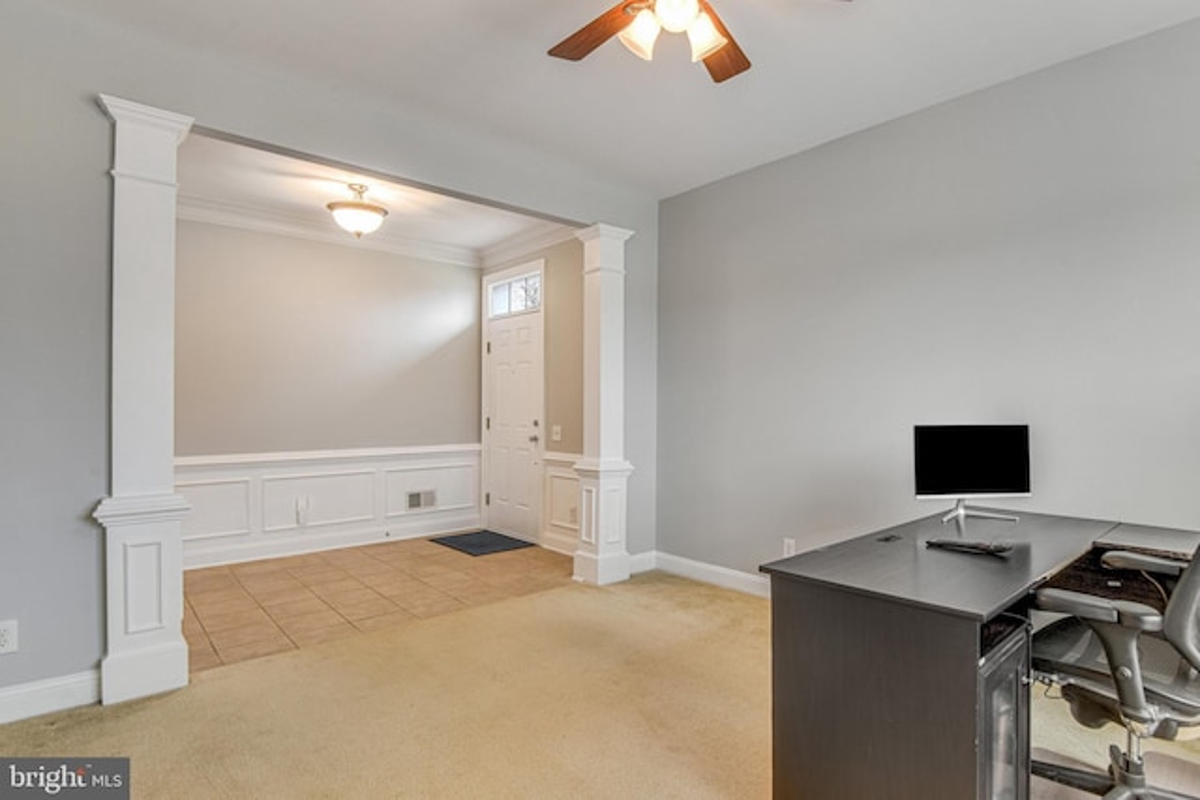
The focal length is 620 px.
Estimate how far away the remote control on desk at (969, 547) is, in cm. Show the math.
Opposite edges: (925, 543), (1012, 550)
Physical size ~ 29.7 cm
Apparent size = sqrt((1012 - 925)**2 + (550 - 543)**2) = 87 px
Depth = focal length * physical size / apparent size = 620 * 29.7 / 87 = 211.7 cm
